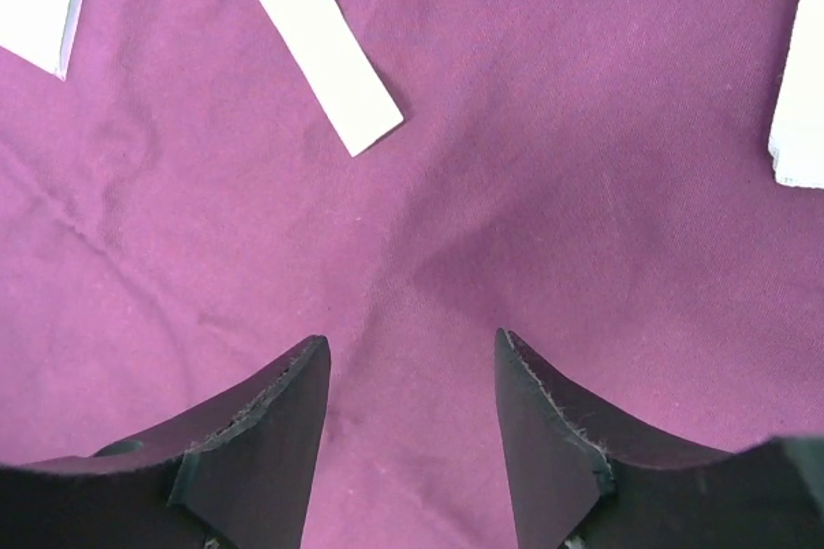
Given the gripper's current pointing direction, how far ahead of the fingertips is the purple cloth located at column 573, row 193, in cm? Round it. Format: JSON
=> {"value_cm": 5}
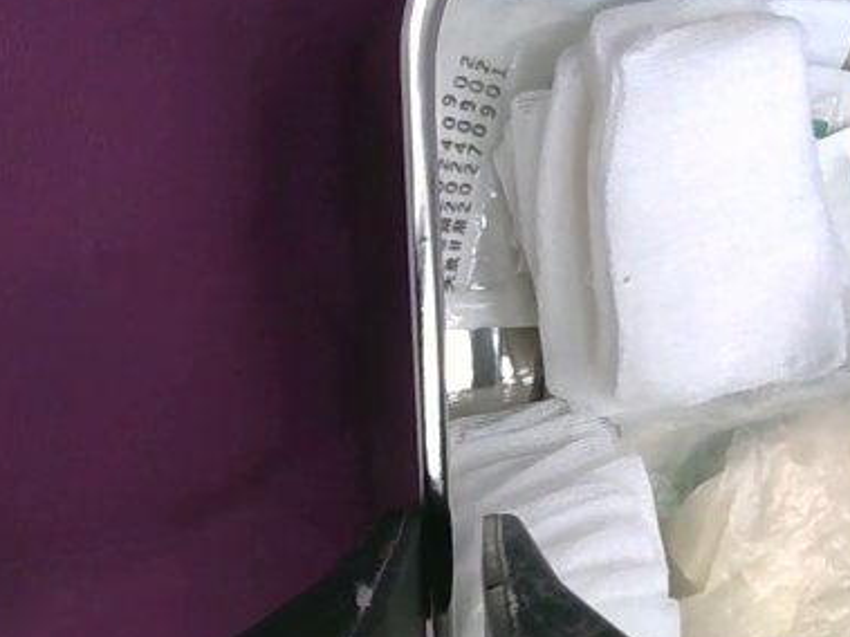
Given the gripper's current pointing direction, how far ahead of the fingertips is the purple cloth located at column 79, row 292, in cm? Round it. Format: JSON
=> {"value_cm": 3}
